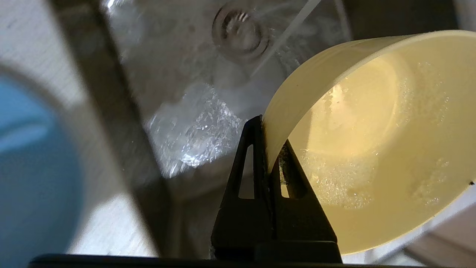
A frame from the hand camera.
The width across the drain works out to 114 mm.
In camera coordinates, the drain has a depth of 477 mm.
